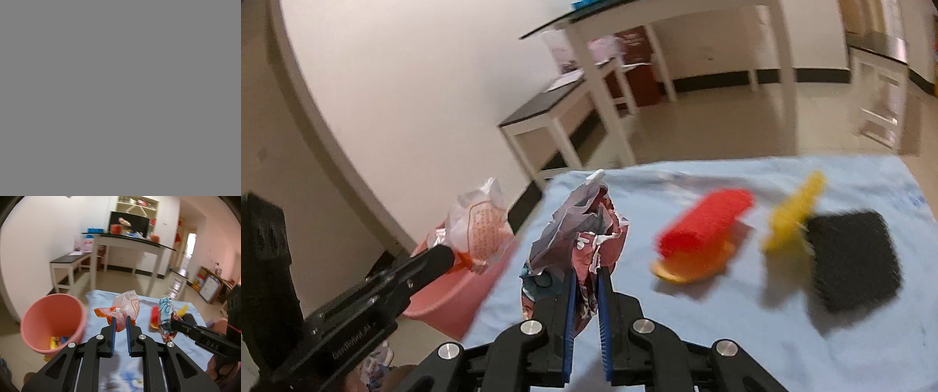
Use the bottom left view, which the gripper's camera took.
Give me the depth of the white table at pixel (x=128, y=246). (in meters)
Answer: Roughly 0.706 m.
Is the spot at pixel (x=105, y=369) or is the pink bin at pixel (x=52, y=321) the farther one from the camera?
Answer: The farther one is the pink bin at pixel (x=52, y=321).
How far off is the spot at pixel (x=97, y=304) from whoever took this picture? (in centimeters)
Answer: Roughly 31.7 cm.
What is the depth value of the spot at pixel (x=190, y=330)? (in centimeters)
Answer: Looks like 11.2 cm.
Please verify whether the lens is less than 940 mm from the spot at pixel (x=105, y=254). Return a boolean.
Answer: False
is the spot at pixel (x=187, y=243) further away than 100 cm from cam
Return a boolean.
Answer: True
